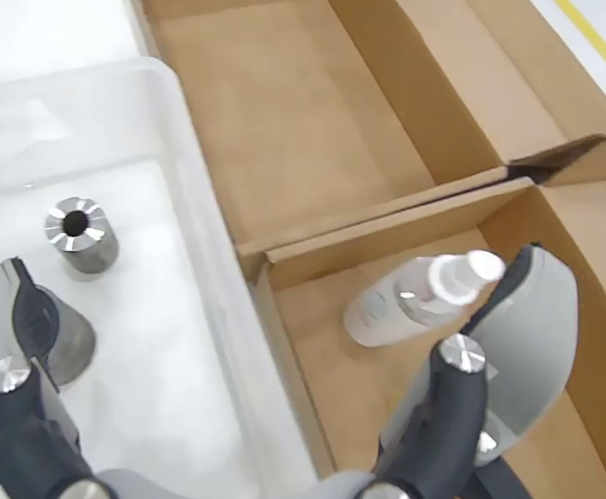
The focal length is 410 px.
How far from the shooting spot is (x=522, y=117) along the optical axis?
1.281 ft

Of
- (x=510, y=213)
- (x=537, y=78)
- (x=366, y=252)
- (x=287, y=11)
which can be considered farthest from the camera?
(x=537, y=78)

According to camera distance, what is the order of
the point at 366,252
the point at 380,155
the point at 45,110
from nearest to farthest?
the point at 45,110, the point at 366,252, the point at 380,155

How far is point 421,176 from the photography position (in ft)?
1.214

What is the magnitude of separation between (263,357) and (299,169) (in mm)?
193

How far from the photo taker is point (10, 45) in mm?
335

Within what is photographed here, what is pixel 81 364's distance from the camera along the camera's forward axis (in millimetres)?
251

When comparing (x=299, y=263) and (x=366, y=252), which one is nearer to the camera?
(x=299, y=263)

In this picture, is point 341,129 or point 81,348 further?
point 341,129

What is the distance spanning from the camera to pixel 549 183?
1.018 ft

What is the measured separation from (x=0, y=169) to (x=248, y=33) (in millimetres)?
256

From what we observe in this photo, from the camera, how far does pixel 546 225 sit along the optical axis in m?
0.311

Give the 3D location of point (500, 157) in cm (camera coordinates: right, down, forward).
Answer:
(14.3, -6.8, 31.0)

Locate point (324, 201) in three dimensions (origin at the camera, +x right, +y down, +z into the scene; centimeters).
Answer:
(1.5, -3.9, 34.2)

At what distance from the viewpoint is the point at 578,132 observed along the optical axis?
17.53 inches

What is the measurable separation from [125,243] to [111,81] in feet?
0.385

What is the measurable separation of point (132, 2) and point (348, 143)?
0.804ft

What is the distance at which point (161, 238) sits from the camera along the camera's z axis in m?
0.305

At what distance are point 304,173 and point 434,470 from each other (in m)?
0.294

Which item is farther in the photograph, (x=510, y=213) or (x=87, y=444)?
(x=510, y=213)

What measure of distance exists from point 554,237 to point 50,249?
1.205 feet

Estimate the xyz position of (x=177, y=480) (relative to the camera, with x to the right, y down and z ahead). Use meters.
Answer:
(-0.080, 0.147, 0.255)

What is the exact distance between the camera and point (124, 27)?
36.8cm
